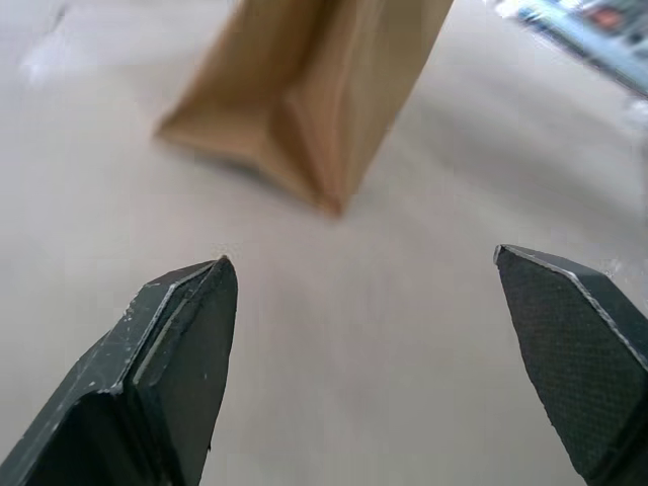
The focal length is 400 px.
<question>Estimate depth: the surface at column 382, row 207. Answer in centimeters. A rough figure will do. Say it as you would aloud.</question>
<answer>Twenty-one centimetres</answer>
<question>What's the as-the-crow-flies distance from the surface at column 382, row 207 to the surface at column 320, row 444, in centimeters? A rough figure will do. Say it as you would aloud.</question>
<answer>Twelve centimetres</answer>
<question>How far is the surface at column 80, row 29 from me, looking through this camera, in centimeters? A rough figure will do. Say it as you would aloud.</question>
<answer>Twenty-one centimetres</answer>
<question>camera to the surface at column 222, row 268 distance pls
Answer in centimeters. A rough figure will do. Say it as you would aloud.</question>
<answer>Nine centimetres</answer>
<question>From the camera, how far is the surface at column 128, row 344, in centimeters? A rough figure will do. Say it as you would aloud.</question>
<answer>Six centimetres</answer>
